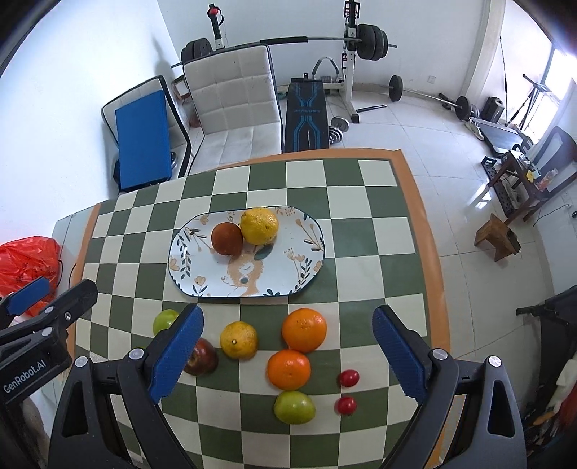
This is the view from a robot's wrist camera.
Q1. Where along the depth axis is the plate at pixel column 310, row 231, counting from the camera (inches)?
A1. 14.6

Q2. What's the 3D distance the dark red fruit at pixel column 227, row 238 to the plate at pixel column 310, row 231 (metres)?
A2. 0.136

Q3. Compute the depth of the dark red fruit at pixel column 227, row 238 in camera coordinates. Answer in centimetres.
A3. 34.2

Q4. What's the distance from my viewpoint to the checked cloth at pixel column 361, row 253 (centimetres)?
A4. 36.8

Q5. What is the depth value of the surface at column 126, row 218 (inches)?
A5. 17.9

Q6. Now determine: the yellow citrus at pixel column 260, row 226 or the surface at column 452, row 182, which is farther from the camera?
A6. surface at column 452, row 182

